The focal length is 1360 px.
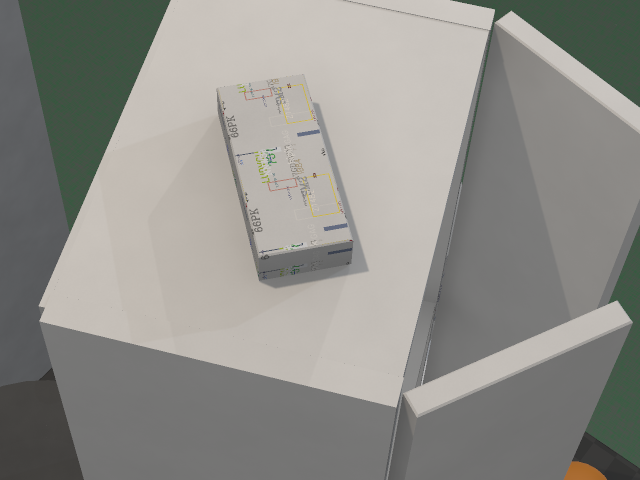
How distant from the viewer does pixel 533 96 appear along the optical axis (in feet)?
2.553

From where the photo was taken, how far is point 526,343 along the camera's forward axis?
2.134 ft

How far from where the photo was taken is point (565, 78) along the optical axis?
2.447ft

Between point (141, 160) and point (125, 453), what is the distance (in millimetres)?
169

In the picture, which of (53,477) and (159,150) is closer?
(159,150)

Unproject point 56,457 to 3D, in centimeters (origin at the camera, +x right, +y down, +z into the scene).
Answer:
(-24.5, 20.3, 126.6)

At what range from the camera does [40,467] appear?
1.260 m

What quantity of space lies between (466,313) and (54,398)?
0.470 metres

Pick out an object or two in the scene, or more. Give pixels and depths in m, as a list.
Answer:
- box (283, 177): 0.673 m

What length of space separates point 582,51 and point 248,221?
206.3cm

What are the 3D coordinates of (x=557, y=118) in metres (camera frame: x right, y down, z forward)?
(0.135, -0.069, 0.773)

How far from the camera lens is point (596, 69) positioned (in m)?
2.599

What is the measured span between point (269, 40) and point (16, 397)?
2.115 ft

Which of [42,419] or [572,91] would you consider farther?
[42,419]

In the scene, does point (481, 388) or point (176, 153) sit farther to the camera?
point (176, 153)

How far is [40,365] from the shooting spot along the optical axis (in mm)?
2028

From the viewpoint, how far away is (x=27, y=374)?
200.9cm

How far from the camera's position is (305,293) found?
26.07 inches
